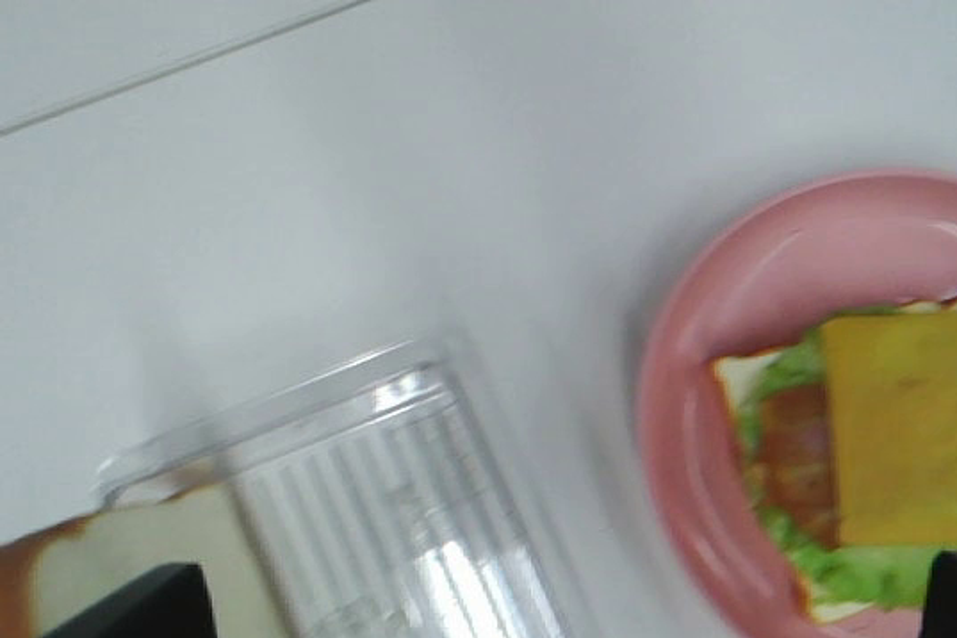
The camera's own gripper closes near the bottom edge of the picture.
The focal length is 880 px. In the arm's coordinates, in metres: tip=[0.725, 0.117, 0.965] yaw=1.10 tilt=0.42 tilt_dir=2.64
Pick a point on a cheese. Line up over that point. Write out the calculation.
Cheese: at (945, 426)
Going straight down, the gripper lands at: (547, 498)
Gap right in the picture ≈ 0.143 m
Gap up in the picture ≈ 0.030 m
Picture right, in the arm's axes = (cos(yaw), sin(yaw)) = (cos(1.10), sin(1.10)) = (0.454, 0.891)
Picture up, in the arm's axes = (-sin(yaw), cos(yaw)) = (-0.891, 0.454)
Move = gap right * picture right + gap up * picture up = 0.143 * (0.454, 0.891) + 0.030 * (-0.891, 0.454) = (0.038, 0.141) m
New position = tip + move = (0.725, 0.117) + (0.038, 0.141) = (0.763, 0.258) m
Length of the move = sqrt(0.038^2 + 0.141^2) = 0.146 m
Already lined up (within 0.02 m)? 0.146 >= 0.02, so no
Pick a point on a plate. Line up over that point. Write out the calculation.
Plate: at (845, 241)
Going straight down, the gripper lands at: (547, 498)
Gap right in the picture ≈ 0.120 m
Gap up in the picture ≈ 0.105 m
Picture right, in the arm's axes = (cos(yaw), sin(yaw)) = (cos(1.10), sin(1.10)) = (0.454, 0.891)
Picture up, in the arm's axes = (-sin(yaw), cos(yaw)) = (-0.891, 0.454)
Move = gap right * picture right + gap up * picture up = 0.120 * (0.454, 0.891) + 0.105 * (-0.891, 0.454) = (-0.039, 0.155) m
New position = tip + move = (0.725, 0.117) + (-0.039, 0.155) = (0.686, 0.272) m
Length of the move = sqrt((-0.039)^2 + 0.155^2) = 0.160 m
Already lined up (within 0.02 m)? 0.160 >= 0.02, so no
